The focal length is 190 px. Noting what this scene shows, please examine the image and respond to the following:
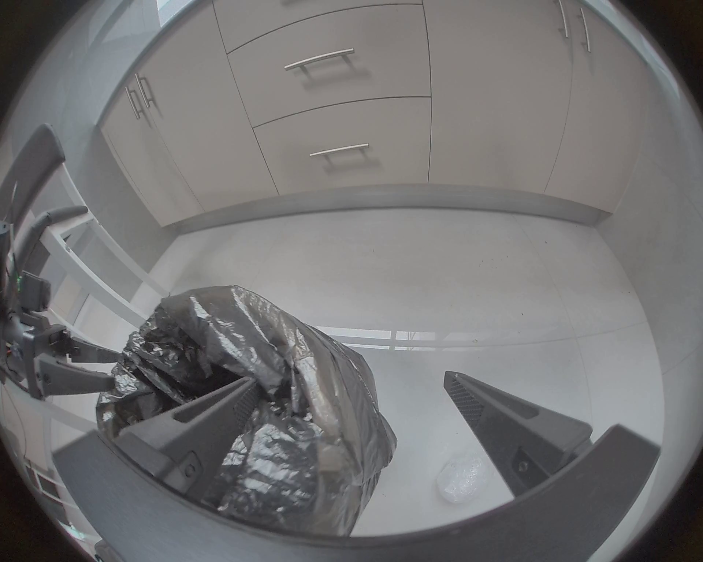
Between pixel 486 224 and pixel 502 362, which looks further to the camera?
pixel 486 224

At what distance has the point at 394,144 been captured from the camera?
15.64 inches

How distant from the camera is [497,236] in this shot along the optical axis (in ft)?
1.501

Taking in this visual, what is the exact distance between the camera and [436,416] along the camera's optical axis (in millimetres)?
247

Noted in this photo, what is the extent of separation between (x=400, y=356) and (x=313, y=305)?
0.214 m

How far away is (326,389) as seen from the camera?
0.283 ft

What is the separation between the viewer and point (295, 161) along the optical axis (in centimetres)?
46.5

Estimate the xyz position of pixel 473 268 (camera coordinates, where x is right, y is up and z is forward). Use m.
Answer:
(0.295, 0.034, 0.407)

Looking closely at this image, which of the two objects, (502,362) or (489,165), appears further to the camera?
(489,165)

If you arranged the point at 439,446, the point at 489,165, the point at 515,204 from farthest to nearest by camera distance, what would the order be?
the point at 515,204 → the point at 489,165 → the point at 439,446

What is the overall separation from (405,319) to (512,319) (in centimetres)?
23.0

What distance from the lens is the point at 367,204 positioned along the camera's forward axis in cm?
61.0

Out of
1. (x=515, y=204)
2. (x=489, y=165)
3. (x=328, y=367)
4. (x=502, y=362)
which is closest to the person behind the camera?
(x=328, y=367)

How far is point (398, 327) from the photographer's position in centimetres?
35.5

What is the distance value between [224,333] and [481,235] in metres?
0.604

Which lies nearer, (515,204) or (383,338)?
(383,338)

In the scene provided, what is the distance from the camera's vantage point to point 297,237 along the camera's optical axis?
58.7 cm

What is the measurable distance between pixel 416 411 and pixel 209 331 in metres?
0.307

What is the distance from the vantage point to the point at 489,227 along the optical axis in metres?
0.485

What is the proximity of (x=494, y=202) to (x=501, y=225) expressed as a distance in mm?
85

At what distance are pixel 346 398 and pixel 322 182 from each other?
1.816 feet

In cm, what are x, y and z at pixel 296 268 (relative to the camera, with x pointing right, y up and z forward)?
(-14.8, 3.6, 49.8)

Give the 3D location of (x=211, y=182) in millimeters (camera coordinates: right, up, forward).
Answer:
(-490, 349, 526)
